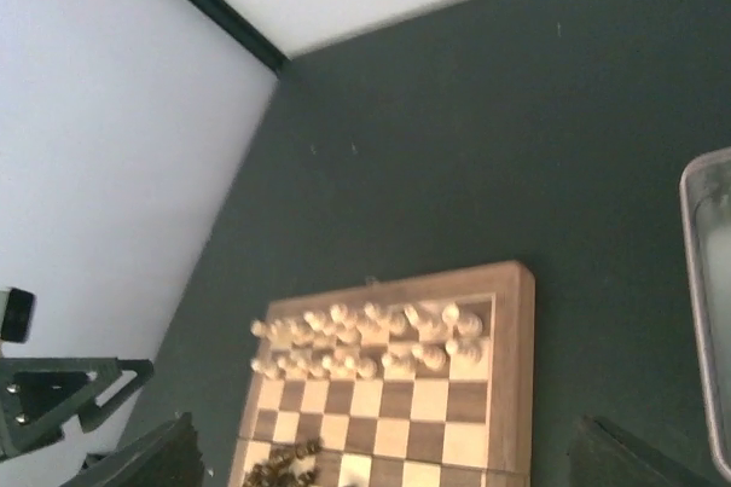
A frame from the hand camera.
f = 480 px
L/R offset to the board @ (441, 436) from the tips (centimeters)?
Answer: right by 4.3cm
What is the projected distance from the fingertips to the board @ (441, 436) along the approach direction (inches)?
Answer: 6.9in
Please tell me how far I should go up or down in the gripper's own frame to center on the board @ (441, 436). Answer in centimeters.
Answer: down by 17.0cm
